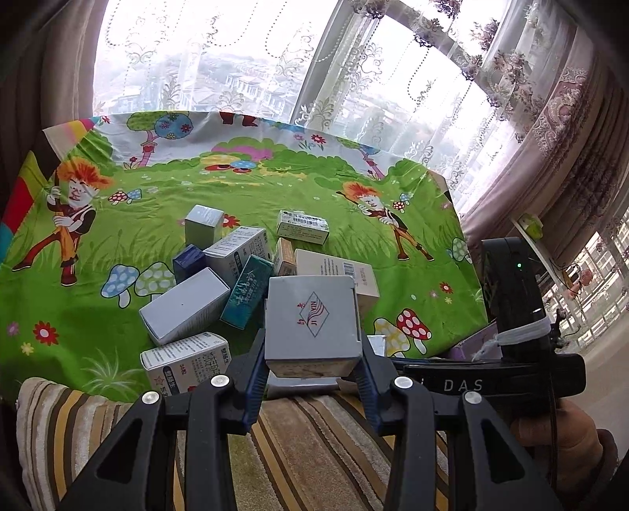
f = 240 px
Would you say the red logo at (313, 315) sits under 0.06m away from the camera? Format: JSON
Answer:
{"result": false}
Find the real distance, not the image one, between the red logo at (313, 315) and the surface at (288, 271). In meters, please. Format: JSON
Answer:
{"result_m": 0.140}
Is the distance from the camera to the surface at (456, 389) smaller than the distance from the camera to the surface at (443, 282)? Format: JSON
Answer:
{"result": true}
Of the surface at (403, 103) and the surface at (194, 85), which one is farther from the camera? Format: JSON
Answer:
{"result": "surface at (403, 103)"}
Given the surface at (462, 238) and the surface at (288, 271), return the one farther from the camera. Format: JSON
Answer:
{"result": "surface at (462, 238)"}
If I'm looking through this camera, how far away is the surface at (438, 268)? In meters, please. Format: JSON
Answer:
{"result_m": 0.445}
